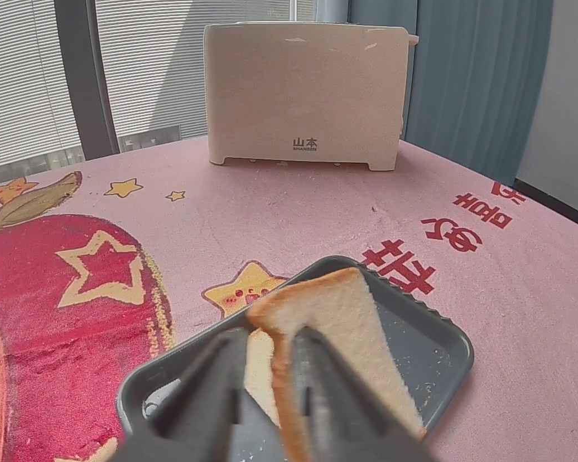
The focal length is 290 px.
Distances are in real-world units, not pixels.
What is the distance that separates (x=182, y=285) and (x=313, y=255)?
9.5 cm

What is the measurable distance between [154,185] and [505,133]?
168.0 centimetres

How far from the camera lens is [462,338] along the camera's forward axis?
14.6 centimetres

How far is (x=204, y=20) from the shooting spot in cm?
57.8

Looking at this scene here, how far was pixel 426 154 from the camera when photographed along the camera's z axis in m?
0.38

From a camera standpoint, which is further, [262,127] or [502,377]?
[262,127]

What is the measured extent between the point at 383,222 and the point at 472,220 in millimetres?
93

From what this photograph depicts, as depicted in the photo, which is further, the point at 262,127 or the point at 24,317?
the point at 262,127

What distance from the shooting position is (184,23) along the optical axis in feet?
1.83

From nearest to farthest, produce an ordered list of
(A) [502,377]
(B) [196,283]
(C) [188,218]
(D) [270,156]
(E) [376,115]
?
(A) [502,377] < (B) [196,283] < (C) [188,218] < (E) [376,115] < (D) [270,156]

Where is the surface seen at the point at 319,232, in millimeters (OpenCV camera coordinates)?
(25, 1, 241)

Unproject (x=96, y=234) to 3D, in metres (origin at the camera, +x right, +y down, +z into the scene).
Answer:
(-0.165, 0.008, 0.221)

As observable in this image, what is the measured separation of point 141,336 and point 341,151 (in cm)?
26.6

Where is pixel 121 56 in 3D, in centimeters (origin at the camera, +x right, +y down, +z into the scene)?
(-38.1, -39.4, 52.5)

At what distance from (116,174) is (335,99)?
27.1 cm

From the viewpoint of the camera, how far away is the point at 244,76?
0.27 meters

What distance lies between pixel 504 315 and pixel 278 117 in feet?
0.88

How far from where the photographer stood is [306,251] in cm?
22.2

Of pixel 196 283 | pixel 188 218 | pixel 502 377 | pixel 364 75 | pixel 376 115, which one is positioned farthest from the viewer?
pixel 376 115

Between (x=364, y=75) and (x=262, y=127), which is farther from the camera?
(x=262, y=127)

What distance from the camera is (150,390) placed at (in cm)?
12.5

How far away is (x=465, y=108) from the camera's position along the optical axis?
3.457 feet

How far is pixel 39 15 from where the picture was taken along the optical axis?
1.282 ft
